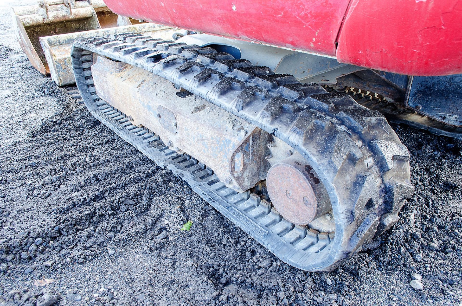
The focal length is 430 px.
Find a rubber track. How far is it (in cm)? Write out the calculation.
Pixel: (286, 116)
Endpoints: (80, 40), (397, 211)
Apparent size = sqrt((397 - 80)^2 + (211 - 40)^2) = 360 px
True size: about 121.9 cm
Distance = focal length * true size / apparent size = 430 * 121.9 / 360 = 145.6 cm
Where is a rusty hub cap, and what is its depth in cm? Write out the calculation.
Pixel: (292, 192)
Endpoints: (278, 163), (307, 224)
Apparent size = sqrt((307 - 278)^2 + (224 - 163)^2) = 68 px
True size: about 24.1 cm
Distance = focal length * true size / apparent size = 430 * 24.1 / 68 = 152.4 cm
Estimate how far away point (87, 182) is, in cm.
209.0
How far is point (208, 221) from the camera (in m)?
1.85
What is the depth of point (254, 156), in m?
1.78
